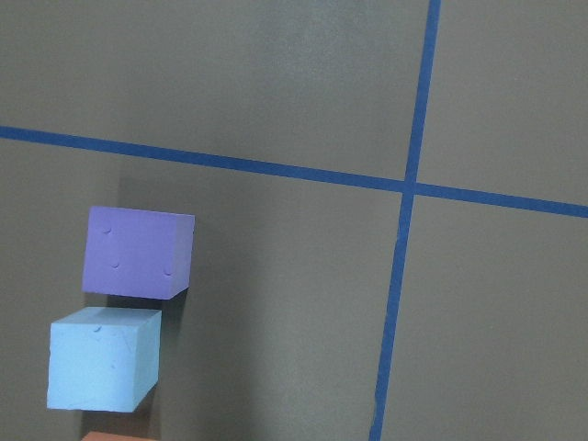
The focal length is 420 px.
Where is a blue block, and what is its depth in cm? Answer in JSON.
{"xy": [105, 348], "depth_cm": 29.4}
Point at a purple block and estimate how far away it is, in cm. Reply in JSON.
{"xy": [138, 248], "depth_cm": 29.4}
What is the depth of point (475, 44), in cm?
36.0
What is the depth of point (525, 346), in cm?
36.5
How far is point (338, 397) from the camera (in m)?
0.361
